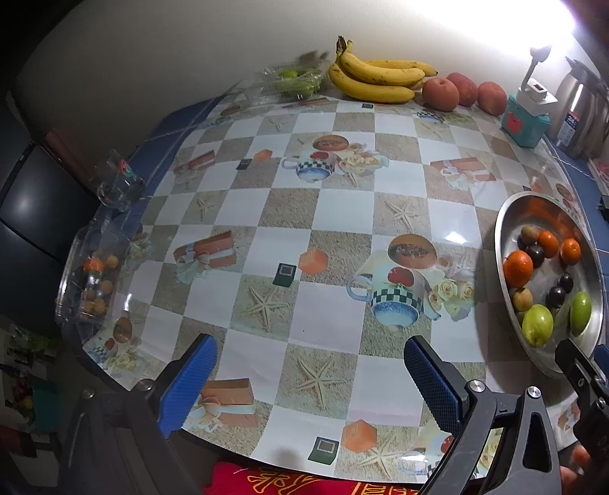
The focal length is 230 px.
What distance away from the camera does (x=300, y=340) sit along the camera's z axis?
21.2 centimetres

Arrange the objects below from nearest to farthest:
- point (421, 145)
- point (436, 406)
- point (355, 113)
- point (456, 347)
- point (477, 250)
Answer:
point (436, 406), point (456, 347), point (477, 250), point (421, 145), point (355, 113)

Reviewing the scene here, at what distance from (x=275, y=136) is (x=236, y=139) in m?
0.077

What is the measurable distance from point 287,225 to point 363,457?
0.838ft

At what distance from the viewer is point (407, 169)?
0.888ft

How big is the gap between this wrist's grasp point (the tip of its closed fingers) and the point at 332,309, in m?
0.091

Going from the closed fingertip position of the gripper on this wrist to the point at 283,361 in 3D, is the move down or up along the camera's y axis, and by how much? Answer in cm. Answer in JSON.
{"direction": "down", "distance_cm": 5.3}

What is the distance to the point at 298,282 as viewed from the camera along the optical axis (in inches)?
9.27

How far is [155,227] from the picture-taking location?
12.52 inches

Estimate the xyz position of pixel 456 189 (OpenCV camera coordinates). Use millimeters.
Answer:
(191, -102, 246)

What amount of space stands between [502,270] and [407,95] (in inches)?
13.81

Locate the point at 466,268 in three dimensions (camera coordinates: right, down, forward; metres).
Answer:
(0.169, 0.001, 0.208)

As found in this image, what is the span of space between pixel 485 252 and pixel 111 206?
2.098 feet

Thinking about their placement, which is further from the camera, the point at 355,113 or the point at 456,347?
the point at 355,113

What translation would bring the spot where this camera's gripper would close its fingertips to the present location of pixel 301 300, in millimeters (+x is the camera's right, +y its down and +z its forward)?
(-6, -3, 97)

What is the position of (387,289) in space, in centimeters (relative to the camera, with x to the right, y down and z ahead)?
(7.6, 2.1, 21.5)

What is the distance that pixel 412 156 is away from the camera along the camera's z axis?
0.911 feet

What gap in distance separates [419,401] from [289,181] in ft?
0.967

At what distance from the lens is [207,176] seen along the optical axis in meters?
0.338

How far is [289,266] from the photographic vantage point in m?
0.245

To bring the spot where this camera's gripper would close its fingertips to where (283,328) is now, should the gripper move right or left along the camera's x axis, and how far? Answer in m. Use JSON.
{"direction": "left", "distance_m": 0.023}

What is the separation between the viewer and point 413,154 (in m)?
0.279

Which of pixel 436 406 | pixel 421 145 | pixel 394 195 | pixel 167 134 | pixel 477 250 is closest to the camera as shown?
pixel 436 406

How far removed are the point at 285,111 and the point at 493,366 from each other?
499 mm

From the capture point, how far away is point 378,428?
16.3cm

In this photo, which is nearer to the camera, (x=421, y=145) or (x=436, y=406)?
(x=436, y=406)

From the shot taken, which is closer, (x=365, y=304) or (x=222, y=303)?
(x=365, y=304)
